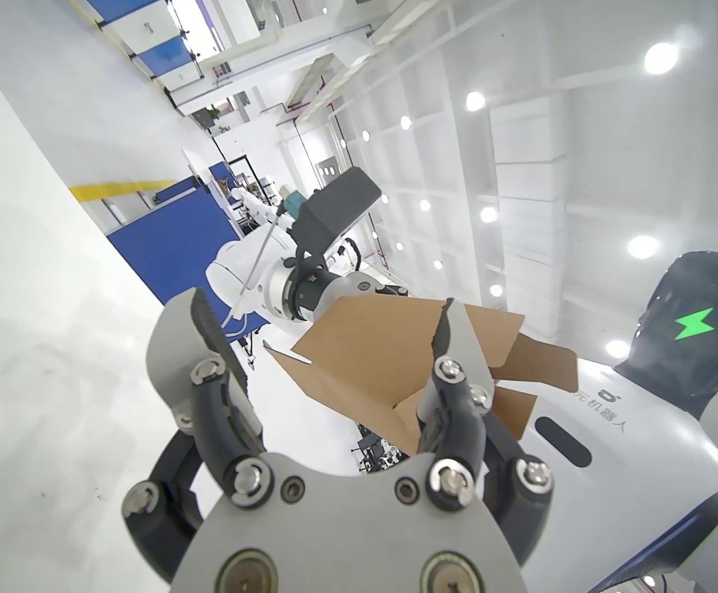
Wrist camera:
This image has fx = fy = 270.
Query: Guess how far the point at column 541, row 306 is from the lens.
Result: 18.0 feet
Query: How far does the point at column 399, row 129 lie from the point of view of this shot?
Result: 20.9 feet
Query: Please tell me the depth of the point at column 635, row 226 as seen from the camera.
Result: 11.5 feet
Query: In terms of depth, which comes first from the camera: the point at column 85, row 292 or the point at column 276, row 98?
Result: The point at column 85, row 292
